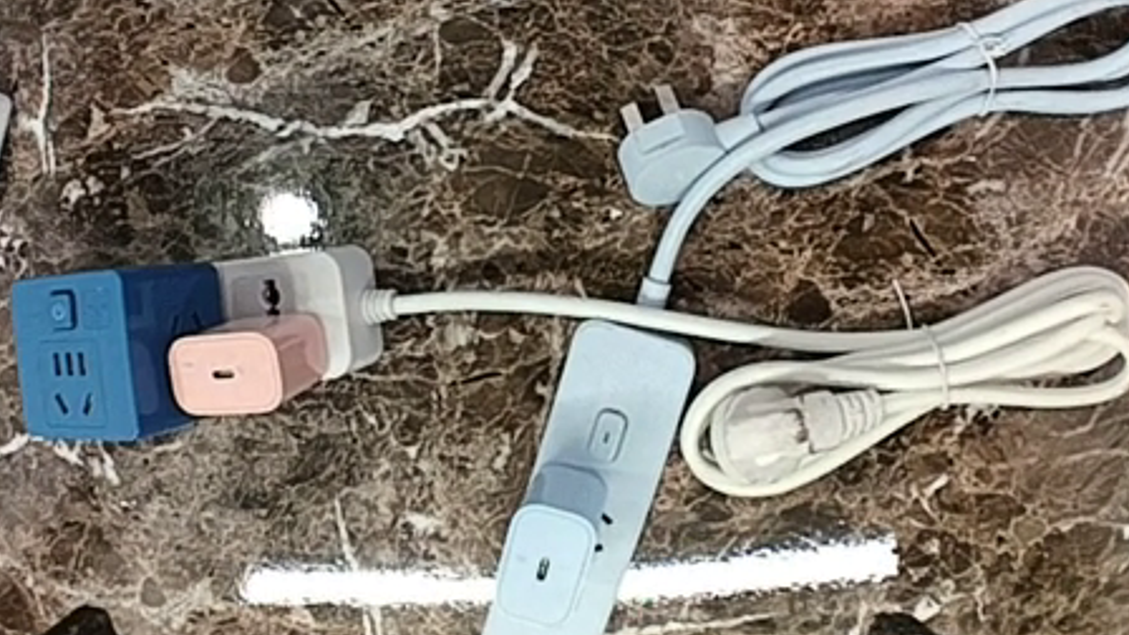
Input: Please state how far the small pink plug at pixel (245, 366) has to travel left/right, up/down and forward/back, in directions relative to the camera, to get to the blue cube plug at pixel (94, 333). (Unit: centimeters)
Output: Left by 5.4 cm, up by 1.0 cm and back by 0.3 cm.
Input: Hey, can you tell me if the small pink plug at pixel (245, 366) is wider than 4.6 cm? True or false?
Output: False.
